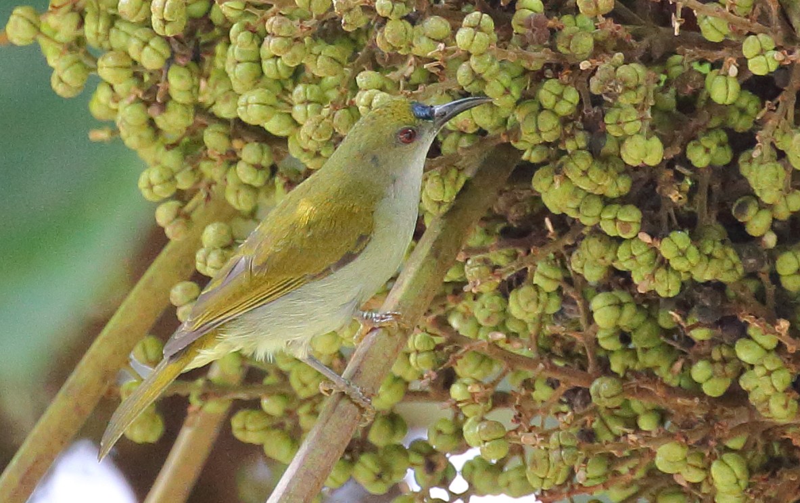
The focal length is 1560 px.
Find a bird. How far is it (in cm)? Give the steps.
Pixel: (310, 257)
Opposite edges: (101, 458), (470, 97)
Size in pixels = √((470 - 101)² + (458 - 97)²) = 516 px
Real size ≈ 12.2 cm
Depth = focal length × real size / size in pixels = 1560 × 12.2 / 516 = 36.9 cm
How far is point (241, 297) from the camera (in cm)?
36.9
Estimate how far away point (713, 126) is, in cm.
30.1
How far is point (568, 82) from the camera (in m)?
0.299
